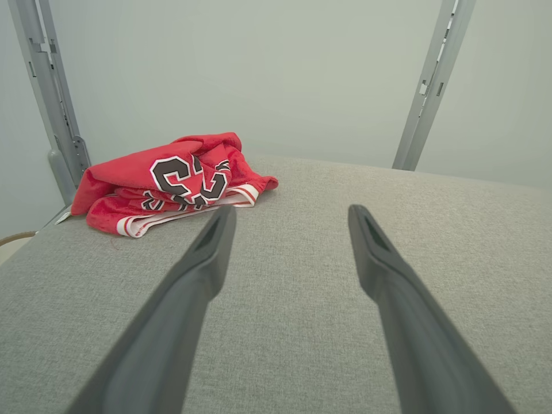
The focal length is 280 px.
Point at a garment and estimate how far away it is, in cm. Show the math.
Position in the image: (172, 181)
Opposite edges: (70, 212), (246, 163)
Span in pixels = √((246 - 70)² + (212 - 163)²) = 183 px
Physical span ≈ 22.5 cm
Distance = focal length × physical span / span in pixels = 280 × 22.5 / 183 = 34.4 cm
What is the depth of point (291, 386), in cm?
20.6
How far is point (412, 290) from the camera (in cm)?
7.1
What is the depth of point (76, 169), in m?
0.84
